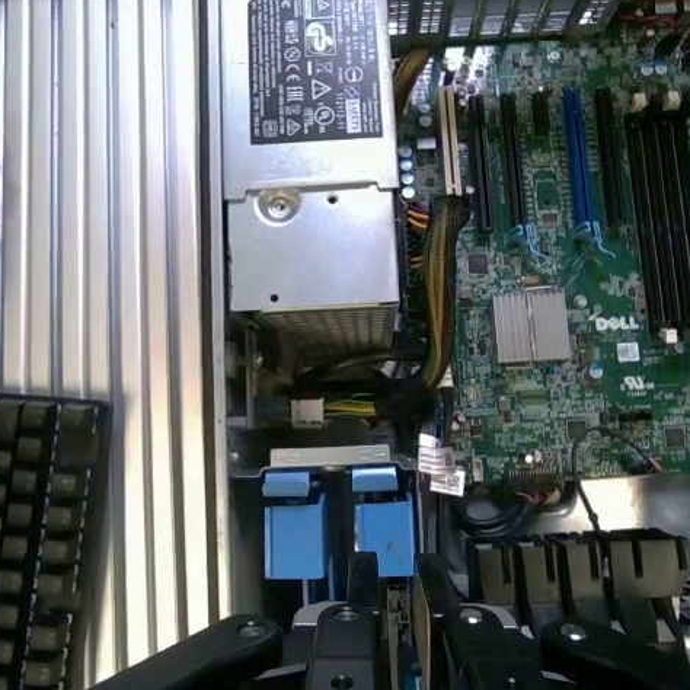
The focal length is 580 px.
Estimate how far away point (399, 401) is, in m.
0.281
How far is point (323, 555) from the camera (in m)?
0.209
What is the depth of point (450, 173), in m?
0.350
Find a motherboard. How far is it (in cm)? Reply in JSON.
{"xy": [638, 160], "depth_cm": 35.6}
